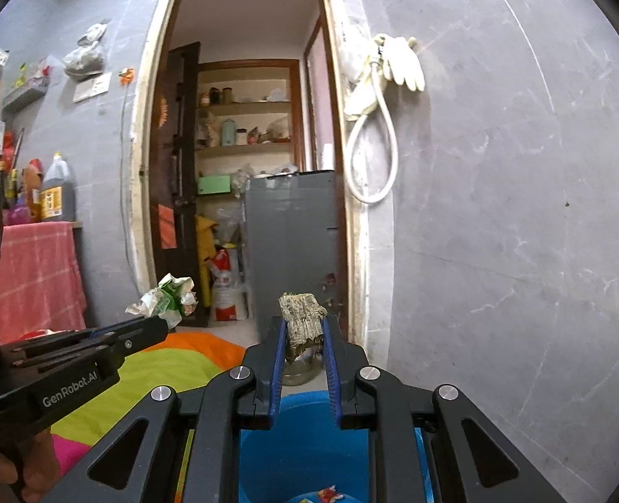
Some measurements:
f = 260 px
**Question:** Find the depth of the spot at (208, 204). Answer in cm.
**Answer:** Approximately 178.4 cm

**Question:** I'm wondering how far the spot at (253, 179) is from the spot at (328, 54). Answer in cm.
**Answer:** Approximately 63.6 cm

**Question:** What distance is the spot at (227, 75) from the camera at (cm)?
**Answer:** Approximately 178.1 cm

**Question:** camera to the spot at (363, 256) distance pls
Answer in cm.
**Answer:** Approximately 84.8 cm

**Question:** Estimate how far from the lens the spot at (328, 54) is. Answer in cm.
**Answer:** Approximately 82.5 cm

**Question:** which is nearer, the spot at (253, 179) or the spot at (355, 228)
**Answer:** The spot at (355, 228)

